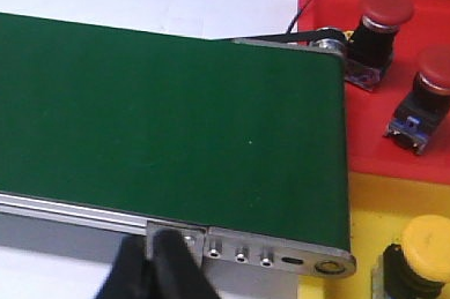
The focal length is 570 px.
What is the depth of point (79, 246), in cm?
38.0
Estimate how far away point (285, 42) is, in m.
0.41
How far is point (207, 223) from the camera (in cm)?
31.1
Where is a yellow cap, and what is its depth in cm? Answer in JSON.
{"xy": [440, 251], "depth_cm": 29.3}
